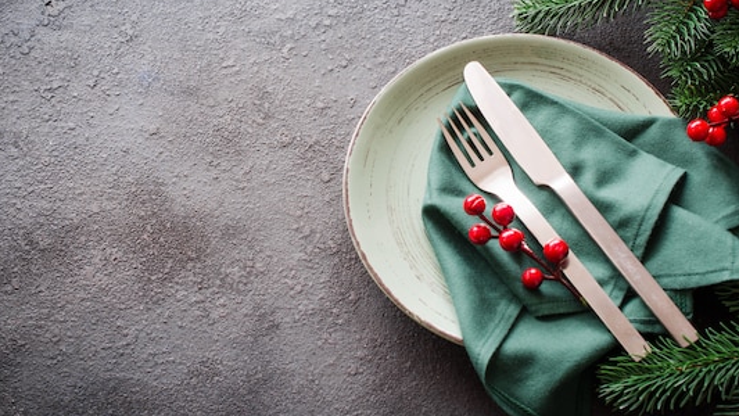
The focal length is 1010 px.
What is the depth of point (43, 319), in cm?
72.8
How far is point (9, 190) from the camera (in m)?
0.746
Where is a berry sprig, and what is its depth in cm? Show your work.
Location: (517, 243)
Opposite edges: (465, 200), (584, 301)
Size in pixels = √((584 − 465)² + (301 − 200)²) = 156 px
True size ≈ 9.8 cm
Distance from the camera = focal length × true size ÷ size in pixels = 1010 × 9.8 ÷ 156 = 63.4 cm
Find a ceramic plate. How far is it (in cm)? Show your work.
Location: (415, 135)
Opposite edges: (357, 248), (567, 40)
Size in pixels = √((567 − 357)² + (248 − 40)²) = 296 px
True size ≈ 20.1 cm
Distance from the camera = focal length × true size ÷ size in pixels = 1010 × 20.1 ÷ 296 = 68.6 cm
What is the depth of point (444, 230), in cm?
66.2
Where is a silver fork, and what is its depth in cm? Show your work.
Location: (533, 218)
Opposite edges: (449, 118), (644, 354)
Size in pixels = √((644 − 449)² + (354 − 118)²) = 306 px
True size ≈ 19.8 cm
Distance from the camera = focal length × true size ÷ size in pixels = 1010 × 19.8 ÷ 306 = 65.4 cm
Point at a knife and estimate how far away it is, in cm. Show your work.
Location: (570, 196)
Opposite edges: (465, 68), (692, 340)
Size in pixels = √((692 − 465)² + (340 − 68)²) = 354 px
True size ≈ 22.8 cm
Distance from the camera = focal length × true size ÷ size in pixels = 1010 × 22.8 ÷ 354 = 65.1 cm
